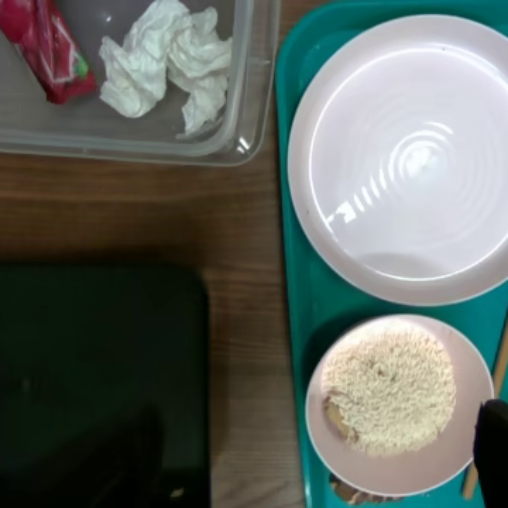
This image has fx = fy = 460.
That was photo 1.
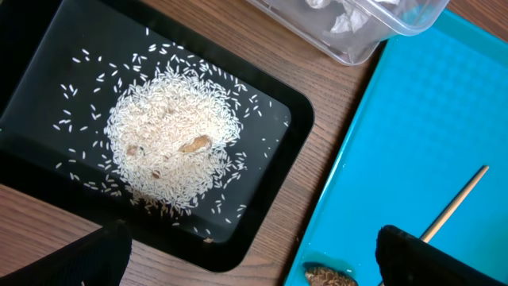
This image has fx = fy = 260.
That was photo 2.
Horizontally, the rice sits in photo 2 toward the left.
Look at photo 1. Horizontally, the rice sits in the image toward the right.
